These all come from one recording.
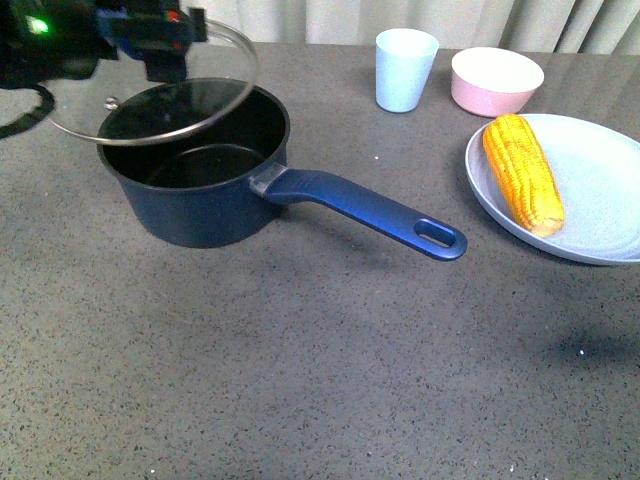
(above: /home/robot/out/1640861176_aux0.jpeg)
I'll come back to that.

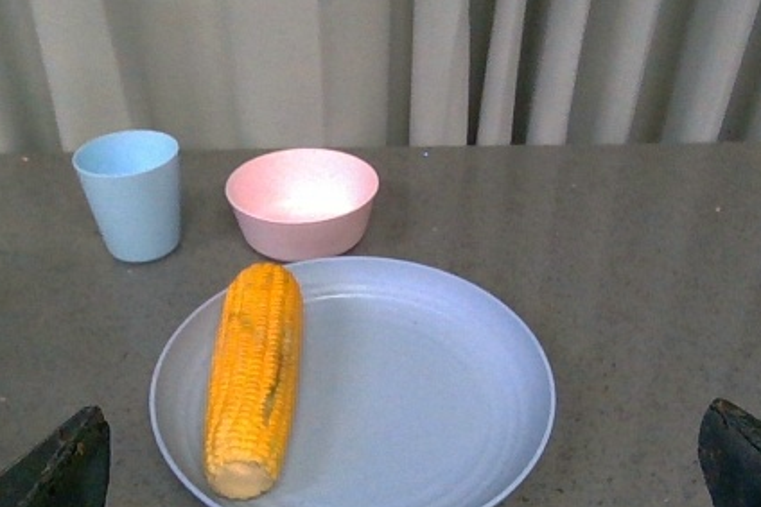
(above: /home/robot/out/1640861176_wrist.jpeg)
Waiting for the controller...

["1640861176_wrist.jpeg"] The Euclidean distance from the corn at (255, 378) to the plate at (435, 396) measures 110 millimetres.
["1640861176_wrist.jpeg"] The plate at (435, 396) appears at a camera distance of 417 millimetres.
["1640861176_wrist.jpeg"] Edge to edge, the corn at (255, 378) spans 46 millimetres.
